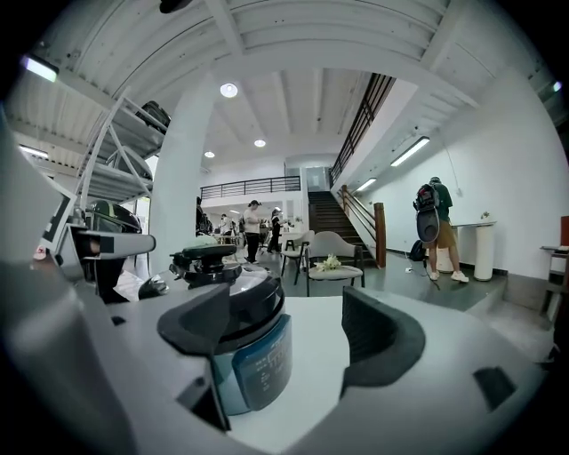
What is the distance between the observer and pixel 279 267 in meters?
2.829

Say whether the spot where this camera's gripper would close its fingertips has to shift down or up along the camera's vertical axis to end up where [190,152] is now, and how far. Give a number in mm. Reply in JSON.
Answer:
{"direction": "up", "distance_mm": 572}

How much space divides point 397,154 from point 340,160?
7.798 feet

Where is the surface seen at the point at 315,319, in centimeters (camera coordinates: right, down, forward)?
(10.9, 33.8, 40.3)

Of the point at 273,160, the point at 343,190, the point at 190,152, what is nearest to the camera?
the point at 190,152

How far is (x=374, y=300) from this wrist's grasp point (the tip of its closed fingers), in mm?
75

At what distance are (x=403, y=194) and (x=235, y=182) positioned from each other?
7041 millimetres

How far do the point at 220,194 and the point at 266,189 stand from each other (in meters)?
2.475

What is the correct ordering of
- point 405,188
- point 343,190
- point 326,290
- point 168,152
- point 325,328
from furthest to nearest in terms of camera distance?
point 343,190 > point 405,188 > point 326,290 > point 168,152 > point 325,328

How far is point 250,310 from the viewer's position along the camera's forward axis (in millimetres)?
148

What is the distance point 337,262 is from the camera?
1090 millimetres

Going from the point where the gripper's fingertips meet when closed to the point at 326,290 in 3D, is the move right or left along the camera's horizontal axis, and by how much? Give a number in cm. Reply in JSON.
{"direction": "right", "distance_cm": 59.6}

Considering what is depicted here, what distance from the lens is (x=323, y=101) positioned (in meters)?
4.183

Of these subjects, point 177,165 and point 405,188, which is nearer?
point 177,165

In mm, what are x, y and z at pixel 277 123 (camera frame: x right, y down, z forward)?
(-284, -4711, 5495)

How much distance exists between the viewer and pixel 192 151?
32.33 inches

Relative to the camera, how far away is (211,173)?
6.822 meters

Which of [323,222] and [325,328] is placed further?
[323,222]

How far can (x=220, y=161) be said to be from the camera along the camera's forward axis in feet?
22.129

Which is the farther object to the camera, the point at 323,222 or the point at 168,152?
the point at 323,222

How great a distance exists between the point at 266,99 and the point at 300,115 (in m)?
1.714

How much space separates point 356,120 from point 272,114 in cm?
378.0

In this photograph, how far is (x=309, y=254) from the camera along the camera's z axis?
127.1 centimetres

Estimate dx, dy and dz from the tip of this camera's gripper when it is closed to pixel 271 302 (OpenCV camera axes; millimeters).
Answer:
(-11, 63, 71)

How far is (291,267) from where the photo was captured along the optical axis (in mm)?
2791

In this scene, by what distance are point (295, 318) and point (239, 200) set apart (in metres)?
6.767

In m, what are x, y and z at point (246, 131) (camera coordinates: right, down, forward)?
(-1.803, -4.455, 5.668)
